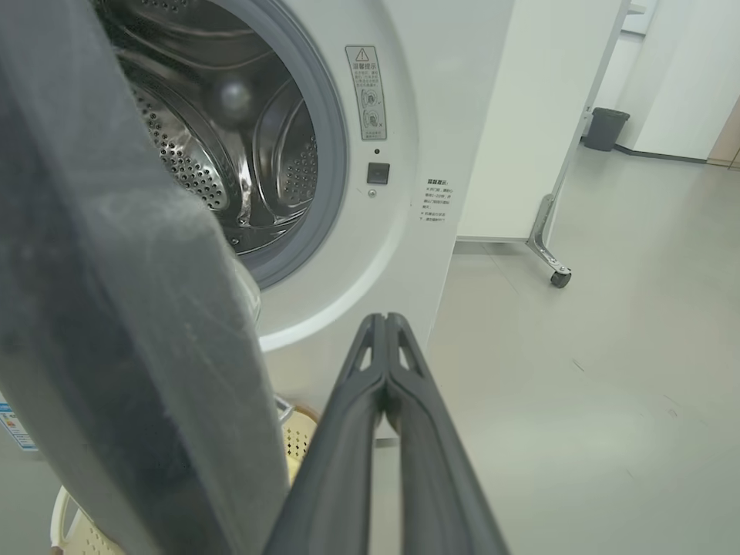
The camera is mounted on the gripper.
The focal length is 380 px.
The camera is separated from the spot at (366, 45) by 0.312m.
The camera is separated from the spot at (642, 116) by 2.968m.
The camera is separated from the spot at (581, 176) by 2.244m.
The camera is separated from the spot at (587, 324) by 0.987m.
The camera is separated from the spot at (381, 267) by 0.427m.
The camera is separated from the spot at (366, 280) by 0.439m.
